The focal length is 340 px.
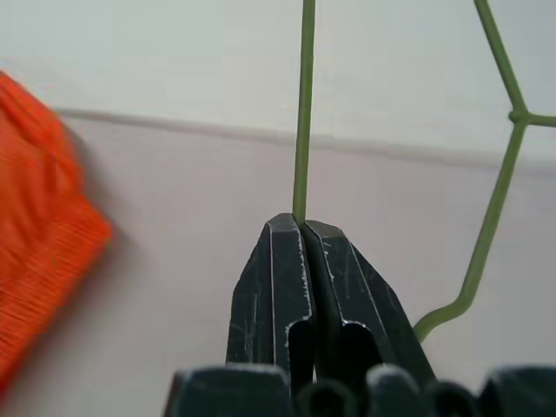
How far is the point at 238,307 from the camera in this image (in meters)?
0.06

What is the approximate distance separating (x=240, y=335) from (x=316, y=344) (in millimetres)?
16

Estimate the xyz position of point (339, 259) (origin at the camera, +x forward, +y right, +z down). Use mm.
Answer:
(69, 13, 11)

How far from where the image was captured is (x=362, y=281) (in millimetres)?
66

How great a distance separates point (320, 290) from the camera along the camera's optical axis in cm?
6.7

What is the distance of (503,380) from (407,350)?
0.01m

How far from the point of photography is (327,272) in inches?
2.64

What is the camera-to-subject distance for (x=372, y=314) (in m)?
0.06

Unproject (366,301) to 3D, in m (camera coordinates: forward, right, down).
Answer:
(0.062, 0.017, 0.017)

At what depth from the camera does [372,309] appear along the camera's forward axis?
0.06 meters

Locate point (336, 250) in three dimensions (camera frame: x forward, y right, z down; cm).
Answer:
(7.2, 1.3, 0.9)

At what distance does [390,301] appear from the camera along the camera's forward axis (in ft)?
0.21

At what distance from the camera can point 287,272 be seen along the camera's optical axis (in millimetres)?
66

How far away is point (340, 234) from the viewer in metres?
0.08
